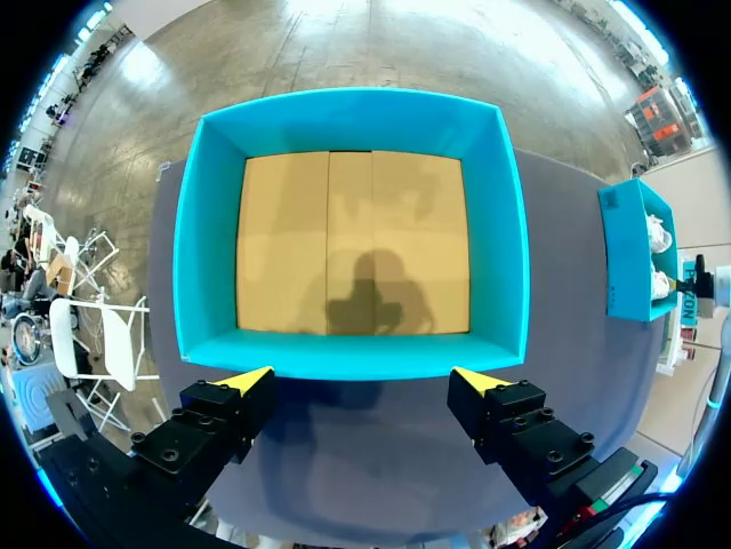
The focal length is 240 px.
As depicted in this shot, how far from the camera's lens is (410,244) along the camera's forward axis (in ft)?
1.107

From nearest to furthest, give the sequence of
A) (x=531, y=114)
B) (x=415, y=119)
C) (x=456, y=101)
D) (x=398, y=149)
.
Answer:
1. (x=456, y=101)
2. (x=415, y=119)
3. (x=398, y=149)
4. (x=531, y=114)

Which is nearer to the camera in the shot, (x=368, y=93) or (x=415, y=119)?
(x=368, y=93)

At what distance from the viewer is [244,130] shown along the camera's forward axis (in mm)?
258

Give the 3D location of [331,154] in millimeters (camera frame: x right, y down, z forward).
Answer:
(-49, -194, 337)

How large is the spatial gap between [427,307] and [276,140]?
329 millimetres

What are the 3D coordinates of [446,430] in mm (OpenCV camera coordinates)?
(143, 260, 343)

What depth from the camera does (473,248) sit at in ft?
1.062

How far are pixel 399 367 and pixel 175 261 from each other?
0.254 m

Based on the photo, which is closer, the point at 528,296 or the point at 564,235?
the point at 528,296

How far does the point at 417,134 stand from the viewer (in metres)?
0.285

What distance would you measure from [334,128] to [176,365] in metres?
0.492

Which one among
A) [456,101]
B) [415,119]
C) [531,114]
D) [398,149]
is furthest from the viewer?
[531,114]

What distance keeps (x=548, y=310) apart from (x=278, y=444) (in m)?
0.547

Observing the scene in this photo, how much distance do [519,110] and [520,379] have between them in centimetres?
175.6

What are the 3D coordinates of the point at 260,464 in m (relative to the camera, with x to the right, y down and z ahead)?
(-0.203, 0.364, 0.341)

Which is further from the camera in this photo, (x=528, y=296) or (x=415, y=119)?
(x=415, y=119)

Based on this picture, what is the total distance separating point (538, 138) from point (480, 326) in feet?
5.453

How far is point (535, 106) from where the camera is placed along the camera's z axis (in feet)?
3.607

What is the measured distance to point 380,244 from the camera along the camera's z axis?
337mm

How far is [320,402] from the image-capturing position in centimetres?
34.2

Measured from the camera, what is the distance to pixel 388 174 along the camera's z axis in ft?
1.105

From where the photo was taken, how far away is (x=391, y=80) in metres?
1.105
